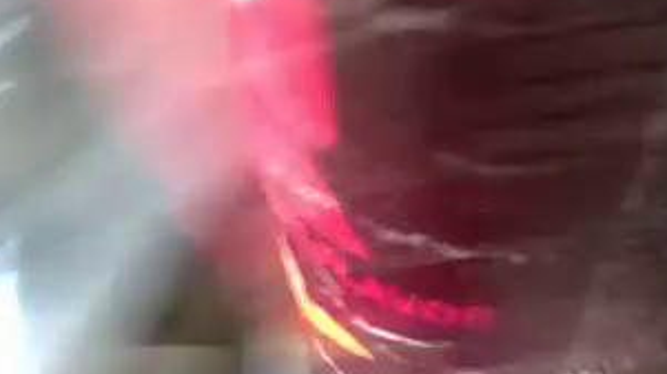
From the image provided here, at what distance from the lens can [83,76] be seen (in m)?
0.286

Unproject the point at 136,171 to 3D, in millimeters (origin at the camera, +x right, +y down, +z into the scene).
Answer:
(-63, -5, 247)

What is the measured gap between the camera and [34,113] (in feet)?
0.921

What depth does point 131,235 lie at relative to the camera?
0.749ft

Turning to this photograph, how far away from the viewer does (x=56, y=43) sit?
30.3cm

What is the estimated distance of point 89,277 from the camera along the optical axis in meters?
0.223

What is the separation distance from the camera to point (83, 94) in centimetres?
28.0

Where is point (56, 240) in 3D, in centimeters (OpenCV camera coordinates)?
(-8.3, 1.6, 23.7)

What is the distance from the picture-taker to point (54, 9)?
0.318 meters

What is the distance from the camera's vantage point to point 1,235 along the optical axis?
0.803 feet

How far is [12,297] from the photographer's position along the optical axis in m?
0.227
